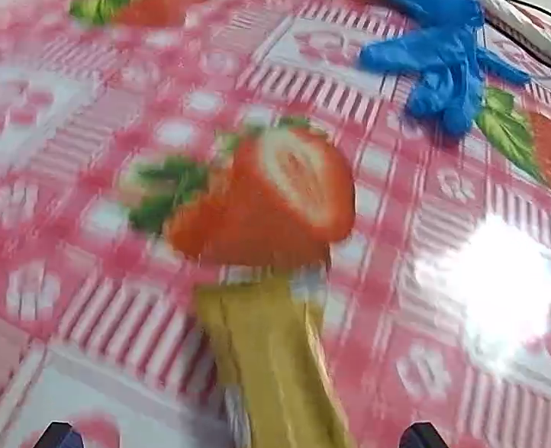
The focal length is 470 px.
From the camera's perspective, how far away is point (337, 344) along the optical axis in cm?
13.9

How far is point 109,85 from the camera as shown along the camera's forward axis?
0.671 ft

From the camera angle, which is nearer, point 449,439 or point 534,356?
point 449,439

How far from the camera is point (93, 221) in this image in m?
0.15

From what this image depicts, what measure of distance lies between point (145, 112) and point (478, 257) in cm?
14.9

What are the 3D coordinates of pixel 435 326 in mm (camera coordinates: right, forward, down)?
(55, 150, 33)

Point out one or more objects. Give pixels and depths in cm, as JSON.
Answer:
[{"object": "long gold snack bar", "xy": [298, 442], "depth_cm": 10.5}, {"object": "strawberry-print tablecloth", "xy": [7, 127], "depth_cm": 17.9}]

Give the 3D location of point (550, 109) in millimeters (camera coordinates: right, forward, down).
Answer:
(183, 270, -84)

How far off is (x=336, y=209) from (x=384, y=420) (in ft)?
0.26

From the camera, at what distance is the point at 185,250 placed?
0.15m

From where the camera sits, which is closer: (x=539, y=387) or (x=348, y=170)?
(x=539, y=387)

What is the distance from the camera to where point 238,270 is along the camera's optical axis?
150 millimetres

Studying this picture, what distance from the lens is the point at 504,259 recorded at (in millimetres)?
175

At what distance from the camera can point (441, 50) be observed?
24.5cm

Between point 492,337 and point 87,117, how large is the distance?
0.599 ft

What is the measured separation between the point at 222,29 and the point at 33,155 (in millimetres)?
133

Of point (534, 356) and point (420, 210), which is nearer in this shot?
point (534, 356)

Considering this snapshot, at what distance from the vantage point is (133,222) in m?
0.15
